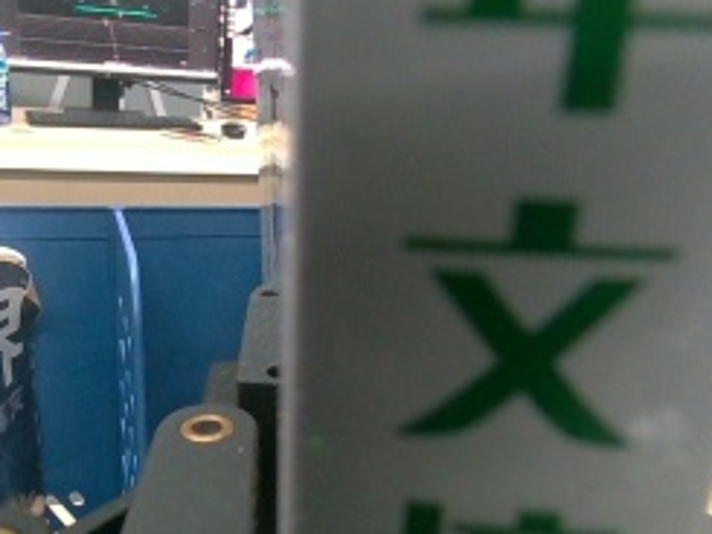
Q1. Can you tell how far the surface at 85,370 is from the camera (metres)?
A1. Approximately 0.258 m.

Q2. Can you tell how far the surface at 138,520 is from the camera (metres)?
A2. Approximately 0.065 m.

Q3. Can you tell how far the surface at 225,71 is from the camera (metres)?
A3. Approximately 1.737 m.

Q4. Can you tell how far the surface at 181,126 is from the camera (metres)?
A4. Approximately 1.639 m.

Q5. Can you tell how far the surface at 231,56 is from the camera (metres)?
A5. Approximately 1.731 m.

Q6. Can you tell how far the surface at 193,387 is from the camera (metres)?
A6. Approximately 0.285 m.

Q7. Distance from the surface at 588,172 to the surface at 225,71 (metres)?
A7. Approximately 1.819 m.

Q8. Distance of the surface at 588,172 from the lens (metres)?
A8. Approximately 0.042 m.

